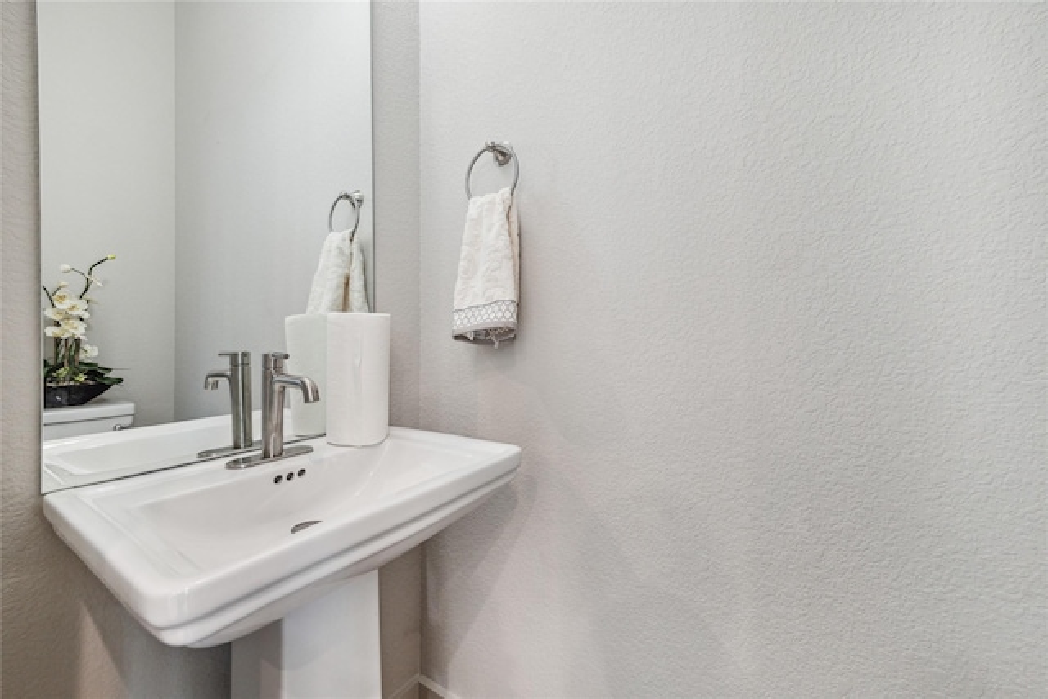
Tell me the actual length of the chrome faucet seen at (275, 410). (in mm) Digits only.
Answer: 179
